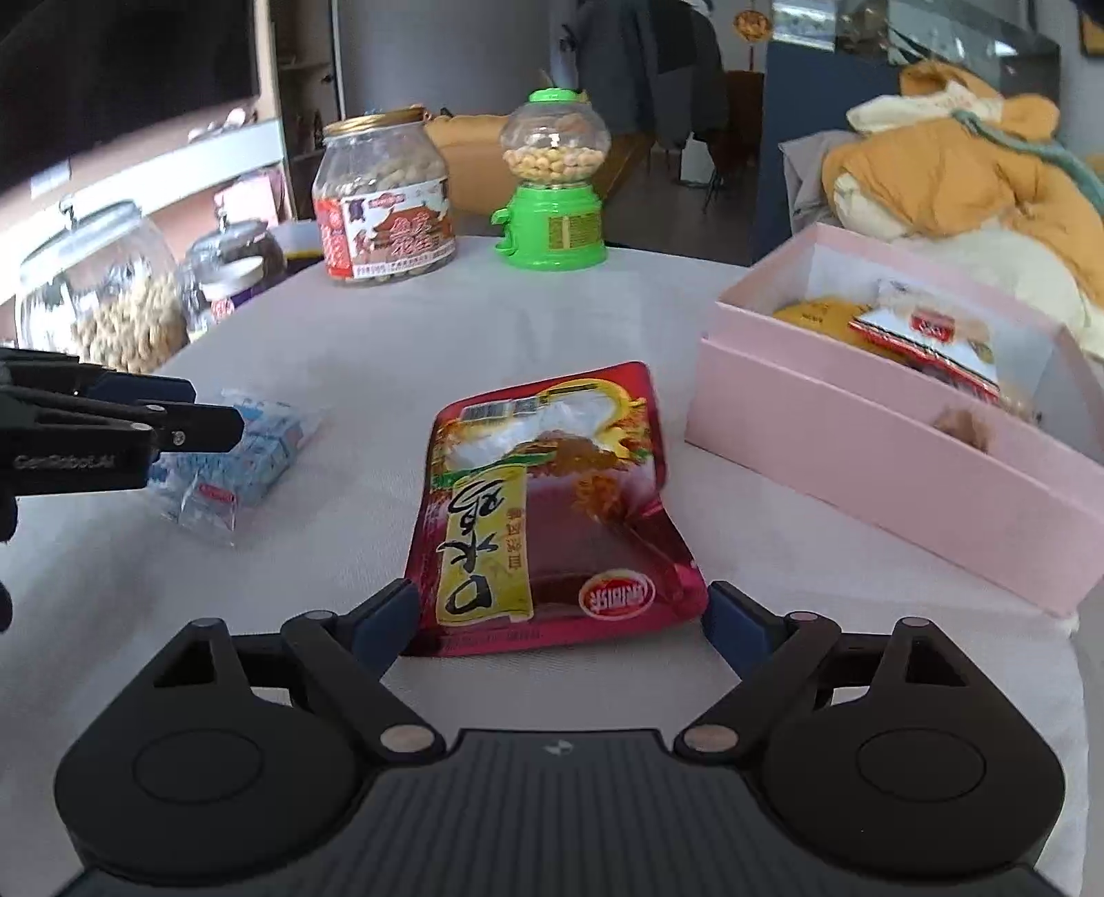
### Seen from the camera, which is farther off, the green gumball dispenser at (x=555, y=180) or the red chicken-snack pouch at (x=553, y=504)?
Given the green gumball dispenser at (x=555, y=180) and the red chicken-snack pouch at (x=553, y=504), the farther one from the lens is the green gumball dispenser.

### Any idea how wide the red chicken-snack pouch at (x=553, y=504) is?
In reality, the red chicken-snack pouch at (x=553, y=504) is 8.8 centimeters wide.

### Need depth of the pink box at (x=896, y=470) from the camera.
The pink box at (x=896, y=470) sits 15.9 centimeters from the camera.

